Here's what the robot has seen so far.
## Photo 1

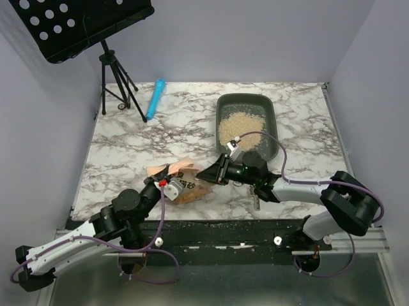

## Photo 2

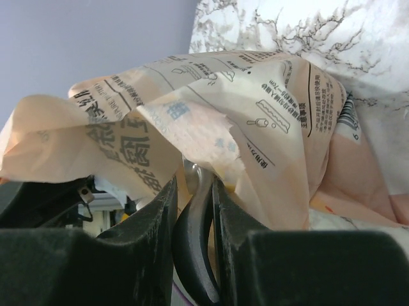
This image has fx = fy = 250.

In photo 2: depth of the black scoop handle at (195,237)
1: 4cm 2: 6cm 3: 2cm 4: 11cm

4

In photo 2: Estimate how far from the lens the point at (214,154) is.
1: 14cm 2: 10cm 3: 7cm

1

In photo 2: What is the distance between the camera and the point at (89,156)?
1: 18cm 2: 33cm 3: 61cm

1

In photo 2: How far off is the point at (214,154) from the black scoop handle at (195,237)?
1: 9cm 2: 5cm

2

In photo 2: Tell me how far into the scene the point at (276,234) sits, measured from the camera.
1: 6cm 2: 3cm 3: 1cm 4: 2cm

2

